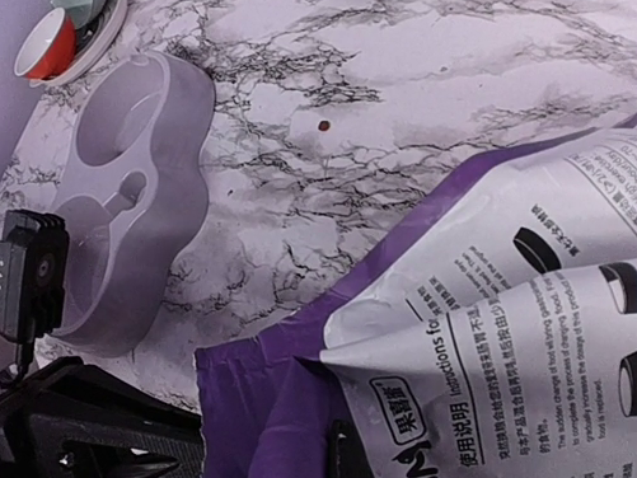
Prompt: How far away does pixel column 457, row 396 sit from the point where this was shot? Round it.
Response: 10 centimeters

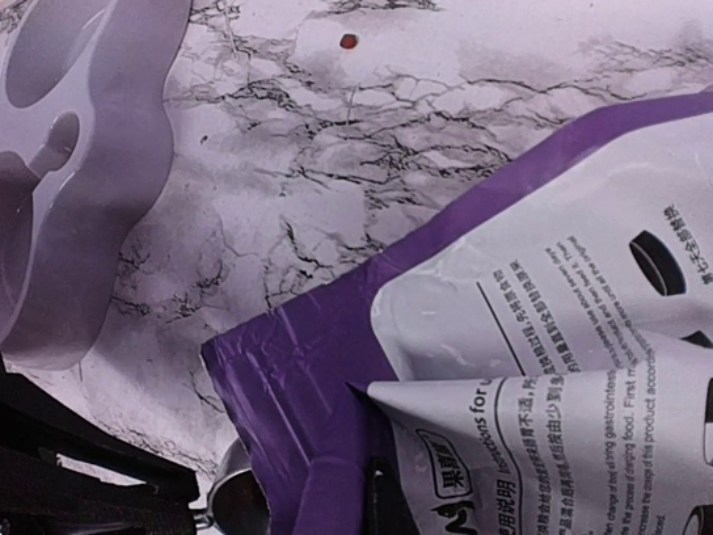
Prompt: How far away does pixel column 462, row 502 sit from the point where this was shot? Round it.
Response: 10 centimeters

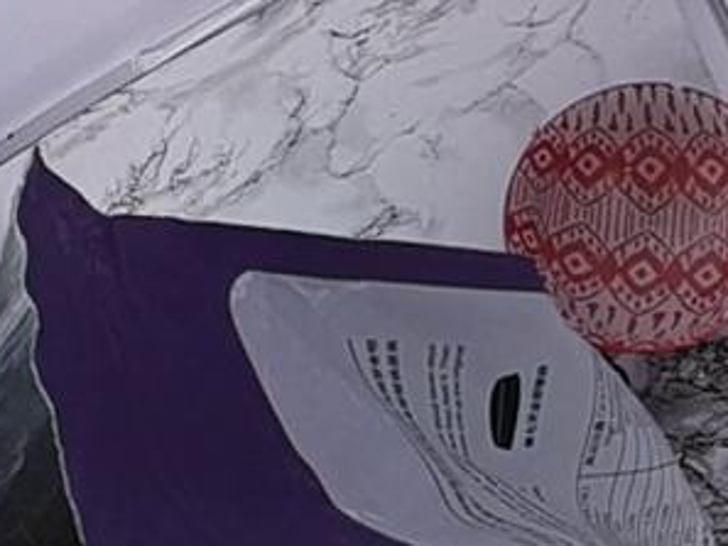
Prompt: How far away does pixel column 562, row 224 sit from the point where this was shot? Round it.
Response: 38 centimeters

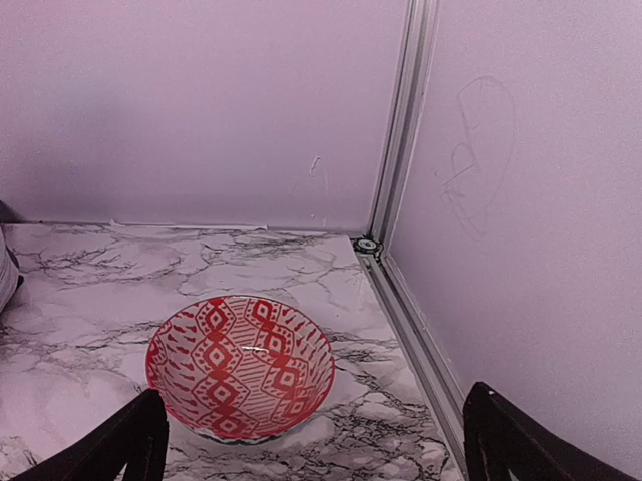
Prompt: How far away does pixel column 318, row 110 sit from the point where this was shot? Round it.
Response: 44 centimeters

